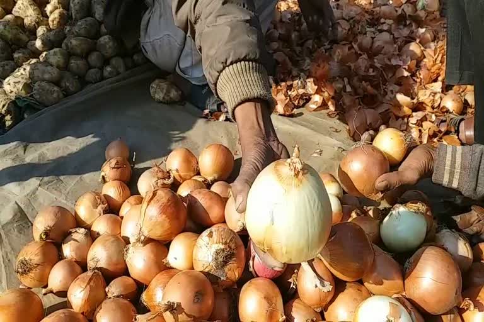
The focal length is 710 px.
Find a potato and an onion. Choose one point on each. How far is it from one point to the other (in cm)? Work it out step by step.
Potato: pixel (46, 93), depth ≈ 146.6 cm
Onion: pixel (289, 211), depth ≈ 85.3 cm
Offset in the image plane ≈ 50.0 cm
Depth offset = 146.6 - 85.3 = 61.3 cm
Distance = sqrt(offset in the image plane^2 + depth offset^2) = sqrt(50.0^2 + 61.3^2) = 79.1 cm
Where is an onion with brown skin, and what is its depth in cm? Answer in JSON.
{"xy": [433, 280], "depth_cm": 96.0}
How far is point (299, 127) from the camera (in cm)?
143.3
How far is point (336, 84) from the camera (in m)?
1.50
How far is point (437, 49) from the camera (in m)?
1.55
